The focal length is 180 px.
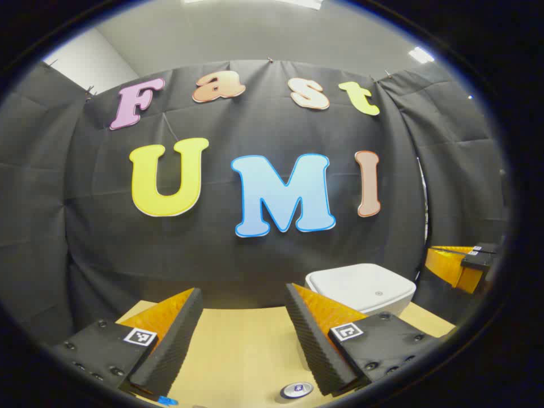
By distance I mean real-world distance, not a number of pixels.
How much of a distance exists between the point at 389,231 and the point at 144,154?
1029mm

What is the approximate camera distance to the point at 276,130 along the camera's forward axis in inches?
25.28

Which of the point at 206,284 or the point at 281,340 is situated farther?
the point at 206,284

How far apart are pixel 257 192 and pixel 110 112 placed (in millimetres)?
918

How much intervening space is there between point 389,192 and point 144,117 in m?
1.09

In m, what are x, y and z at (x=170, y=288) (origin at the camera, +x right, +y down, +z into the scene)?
(-0.399, 0.402, 0.585)

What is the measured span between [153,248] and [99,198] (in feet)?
1.24

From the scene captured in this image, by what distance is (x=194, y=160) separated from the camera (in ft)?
2.02

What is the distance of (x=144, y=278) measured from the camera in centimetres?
56.7

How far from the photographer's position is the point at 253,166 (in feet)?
2.06

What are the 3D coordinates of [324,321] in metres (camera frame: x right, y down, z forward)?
(0.033, 0.072, 0.079)

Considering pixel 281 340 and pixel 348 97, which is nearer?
pixel 281 340

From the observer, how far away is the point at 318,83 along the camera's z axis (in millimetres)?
659

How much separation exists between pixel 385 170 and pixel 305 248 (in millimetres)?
472

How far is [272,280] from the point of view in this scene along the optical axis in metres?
0.65

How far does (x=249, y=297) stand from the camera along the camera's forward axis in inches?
25.15

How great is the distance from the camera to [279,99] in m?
0.65

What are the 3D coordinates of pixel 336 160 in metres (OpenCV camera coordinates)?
(0.246, -0.180, 0.630)

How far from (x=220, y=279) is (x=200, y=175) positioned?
18.10 inches

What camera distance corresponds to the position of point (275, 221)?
2.077 feet

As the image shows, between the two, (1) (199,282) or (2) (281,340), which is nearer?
(2) (281,340)
